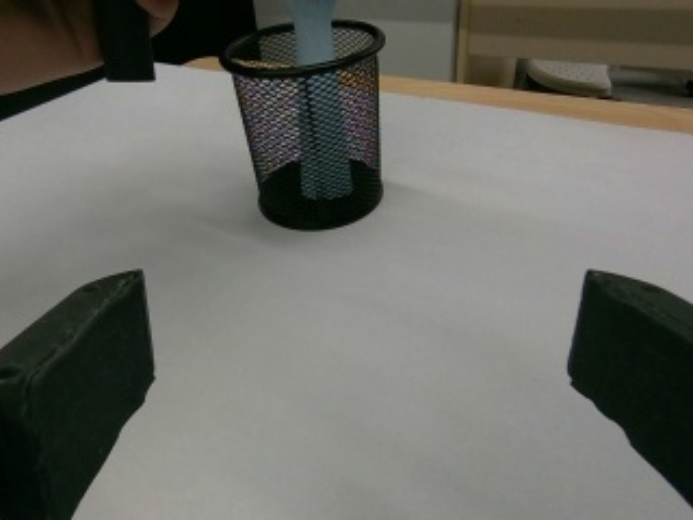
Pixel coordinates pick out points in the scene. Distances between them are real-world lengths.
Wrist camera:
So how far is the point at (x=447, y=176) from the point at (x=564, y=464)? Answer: 20.1 cm
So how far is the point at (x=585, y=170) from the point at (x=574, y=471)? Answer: 21.3 cm
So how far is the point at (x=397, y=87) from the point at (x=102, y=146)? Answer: 30.0 cm
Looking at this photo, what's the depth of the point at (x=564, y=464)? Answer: 16.6 cm
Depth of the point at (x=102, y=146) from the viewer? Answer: 41.1 cm
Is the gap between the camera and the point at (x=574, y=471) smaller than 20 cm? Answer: yes
